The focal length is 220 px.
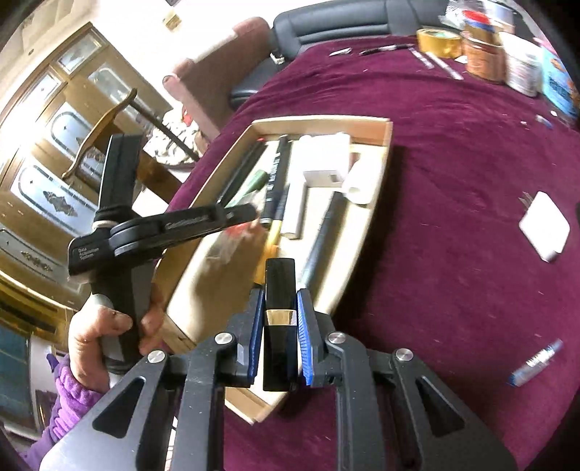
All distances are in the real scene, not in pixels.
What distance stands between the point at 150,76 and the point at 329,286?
343.6 cm

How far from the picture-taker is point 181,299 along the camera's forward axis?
24.6 centimetres

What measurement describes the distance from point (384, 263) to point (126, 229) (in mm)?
186

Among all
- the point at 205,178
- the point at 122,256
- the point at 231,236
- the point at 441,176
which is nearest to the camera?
the point at 122,256

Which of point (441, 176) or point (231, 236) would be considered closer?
point (441, 176)

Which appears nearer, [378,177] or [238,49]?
[378,177]

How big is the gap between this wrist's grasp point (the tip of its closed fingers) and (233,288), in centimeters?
10.1

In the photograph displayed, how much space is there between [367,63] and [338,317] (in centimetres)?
45.8

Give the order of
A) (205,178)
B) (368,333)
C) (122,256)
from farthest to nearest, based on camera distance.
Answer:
(205,178), (368,333), (122,256)

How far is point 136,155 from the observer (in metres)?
0.135

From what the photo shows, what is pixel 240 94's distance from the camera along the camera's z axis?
1133 millimetres

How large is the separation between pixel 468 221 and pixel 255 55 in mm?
1650

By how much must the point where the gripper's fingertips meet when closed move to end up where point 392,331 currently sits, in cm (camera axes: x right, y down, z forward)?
(8.3, 3.3, 1.1)

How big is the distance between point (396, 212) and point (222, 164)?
0.712 ft

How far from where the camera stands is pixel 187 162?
5.653ft

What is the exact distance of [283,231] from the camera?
209mm

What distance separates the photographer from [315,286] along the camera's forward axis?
0.178 m

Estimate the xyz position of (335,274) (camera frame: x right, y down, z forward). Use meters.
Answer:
(0.047, 0.030, 0.179)

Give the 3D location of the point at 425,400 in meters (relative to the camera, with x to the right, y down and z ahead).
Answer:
(0.049, 0.055, 0.048)

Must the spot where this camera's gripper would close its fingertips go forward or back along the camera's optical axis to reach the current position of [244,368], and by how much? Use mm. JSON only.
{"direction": "back", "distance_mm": 62}

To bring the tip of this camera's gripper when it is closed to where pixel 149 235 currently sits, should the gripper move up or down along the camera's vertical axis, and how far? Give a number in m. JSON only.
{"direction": "up", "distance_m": 0.038}

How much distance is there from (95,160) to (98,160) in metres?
0.046

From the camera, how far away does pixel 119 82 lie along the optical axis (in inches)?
71.68

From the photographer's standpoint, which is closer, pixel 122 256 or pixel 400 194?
pixel 122 256

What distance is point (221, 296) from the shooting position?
221 millimetres

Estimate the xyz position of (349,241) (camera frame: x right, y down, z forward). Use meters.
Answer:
(0.061, 0.003, 0.187)

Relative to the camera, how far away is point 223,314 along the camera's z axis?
21.0cm
